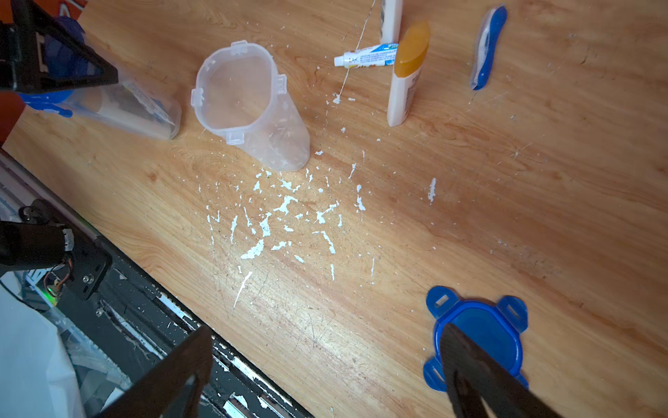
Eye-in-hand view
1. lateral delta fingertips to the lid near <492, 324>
About 7.0 inches right, I think.
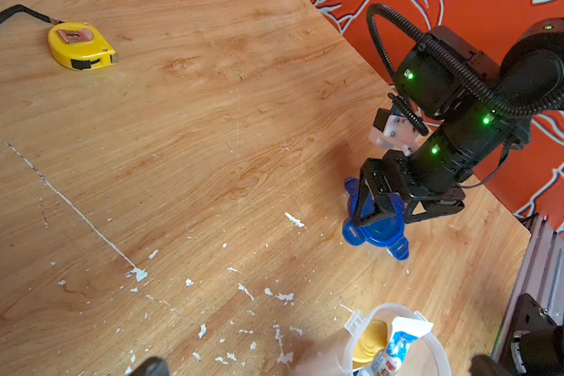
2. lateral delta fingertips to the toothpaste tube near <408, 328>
About 2.5 inches right, I think.
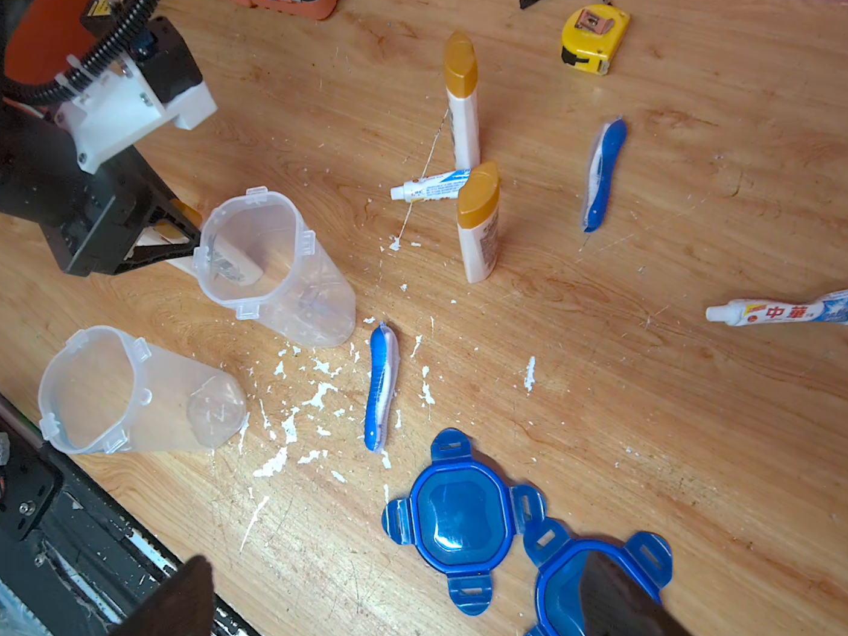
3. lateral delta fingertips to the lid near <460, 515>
About 1.9 inches right, I think.
